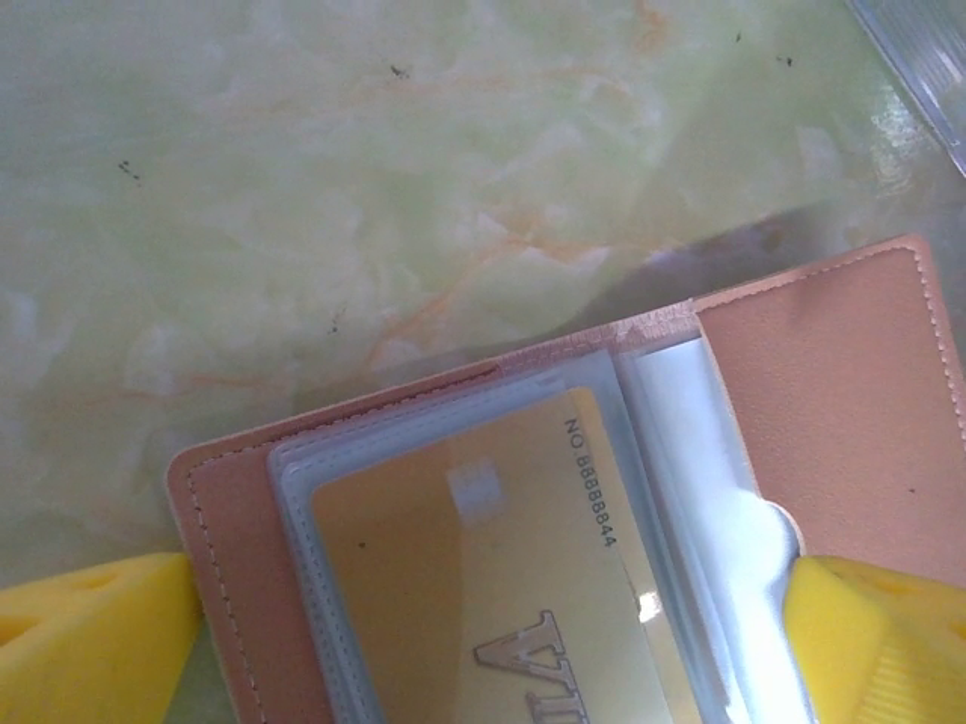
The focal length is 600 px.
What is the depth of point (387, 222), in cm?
11.4
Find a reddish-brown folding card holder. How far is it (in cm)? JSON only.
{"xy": [833, 350], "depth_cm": 12.2}
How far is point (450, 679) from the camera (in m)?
0.097
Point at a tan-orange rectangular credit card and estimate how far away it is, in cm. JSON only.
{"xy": [488, 557], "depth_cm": 9.9}
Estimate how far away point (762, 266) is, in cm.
14.4
